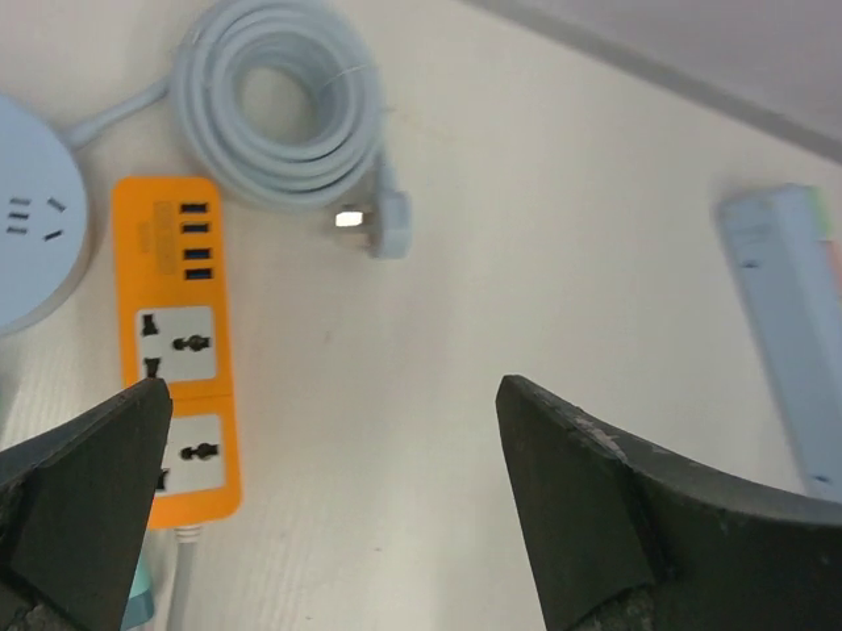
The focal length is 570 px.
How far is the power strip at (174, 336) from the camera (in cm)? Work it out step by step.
Actual span ~ 15.8 cm
Edges: (163, 178), (188, 525)
Span in the image = sqrt((188 - 163)**2 + (525 - 178)**2) = 348 px
Distance = focal length * actual span / span in the image = 570 * 15.8 / 348 = 25.9 cm
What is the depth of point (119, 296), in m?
0.251
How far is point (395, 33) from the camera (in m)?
0.336
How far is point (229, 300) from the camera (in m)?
0.295
